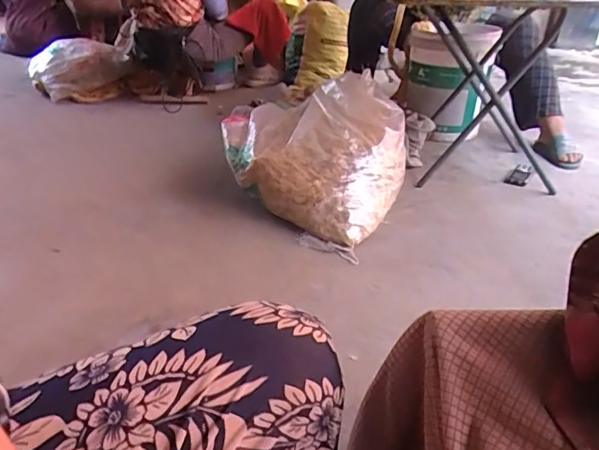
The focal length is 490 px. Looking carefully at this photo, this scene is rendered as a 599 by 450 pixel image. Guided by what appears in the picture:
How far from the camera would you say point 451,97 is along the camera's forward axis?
1581 millimetres

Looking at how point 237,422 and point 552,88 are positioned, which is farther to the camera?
point 552,88

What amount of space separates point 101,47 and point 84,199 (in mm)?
1484

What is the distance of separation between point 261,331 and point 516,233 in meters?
1.068

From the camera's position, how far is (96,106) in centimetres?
220.7

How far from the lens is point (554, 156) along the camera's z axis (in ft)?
5.204

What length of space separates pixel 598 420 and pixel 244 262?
928mm

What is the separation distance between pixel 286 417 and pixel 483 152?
5.032ft

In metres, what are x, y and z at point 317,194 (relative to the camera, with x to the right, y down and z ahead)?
(0.043, -0.072, 1.133)

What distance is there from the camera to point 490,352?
294 millimetres

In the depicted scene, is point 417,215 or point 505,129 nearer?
point 417,215

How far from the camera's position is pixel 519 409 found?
0.262 m

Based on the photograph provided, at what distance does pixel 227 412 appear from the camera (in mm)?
265

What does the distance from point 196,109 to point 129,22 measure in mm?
483

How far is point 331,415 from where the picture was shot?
11.75 inches

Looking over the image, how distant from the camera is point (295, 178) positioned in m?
1.165

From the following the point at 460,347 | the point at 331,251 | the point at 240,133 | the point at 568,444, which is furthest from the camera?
the point at 240,133

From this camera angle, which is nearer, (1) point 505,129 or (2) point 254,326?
(2) point 254,326

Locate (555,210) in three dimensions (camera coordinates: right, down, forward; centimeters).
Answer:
(66.3, -3.9, 126.0)

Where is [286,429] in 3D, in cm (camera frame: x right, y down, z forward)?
(-0.8, 11.6, 27.6)

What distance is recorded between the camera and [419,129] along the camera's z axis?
1.494 meters

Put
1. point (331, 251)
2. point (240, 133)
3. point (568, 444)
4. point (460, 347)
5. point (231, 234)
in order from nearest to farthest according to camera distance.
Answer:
point (568, 444)
point (460, 347)
point (331, 251)
point (231, 234)
point (240, 133)

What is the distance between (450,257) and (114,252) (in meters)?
0.797
